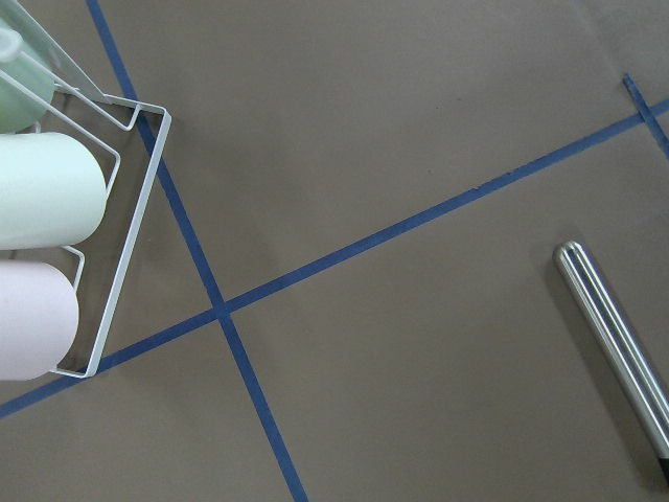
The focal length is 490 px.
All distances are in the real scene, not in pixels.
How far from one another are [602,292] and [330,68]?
0.293 m

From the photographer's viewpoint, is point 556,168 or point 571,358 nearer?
point 571,358

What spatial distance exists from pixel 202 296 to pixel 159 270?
42mm

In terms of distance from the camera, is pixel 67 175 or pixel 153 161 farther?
pixel 153 161

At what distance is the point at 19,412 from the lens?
379mm

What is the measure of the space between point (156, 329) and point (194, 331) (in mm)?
31

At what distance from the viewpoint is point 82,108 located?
420mm

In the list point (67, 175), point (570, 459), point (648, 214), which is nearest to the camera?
point (67, 175)

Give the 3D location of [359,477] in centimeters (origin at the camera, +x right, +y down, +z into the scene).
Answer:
(1.8, 17.1, 37.1)

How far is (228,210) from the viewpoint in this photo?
0.406 meters

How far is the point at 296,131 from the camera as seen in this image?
41.8 centimetres

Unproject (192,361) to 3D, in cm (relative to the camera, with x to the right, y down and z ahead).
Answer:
(-11.3, 8.5, 38.6)

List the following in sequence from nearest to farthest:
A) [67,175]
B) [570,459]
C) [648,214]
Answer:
[67,175] < [570,459] < [648,214]

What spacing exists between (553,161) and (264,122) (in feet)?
0.817

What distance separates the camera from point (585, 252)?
39.3 cm

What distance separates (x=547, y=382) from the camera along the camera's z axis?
15.08 inches

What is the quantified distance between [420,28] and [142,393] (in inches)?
15.30

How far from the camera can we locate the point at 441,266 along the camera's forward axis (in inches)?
15.69

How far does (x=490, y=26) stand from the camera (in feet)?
1.426

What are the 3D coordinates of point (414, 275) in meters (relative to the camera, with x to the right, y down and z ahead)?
(0.065, 0.018, 0.397)

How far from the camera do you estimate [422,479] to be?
37.1cm

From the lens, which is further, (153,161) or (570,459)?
(153,161)

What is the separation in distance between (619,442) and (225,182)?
0.377 metres
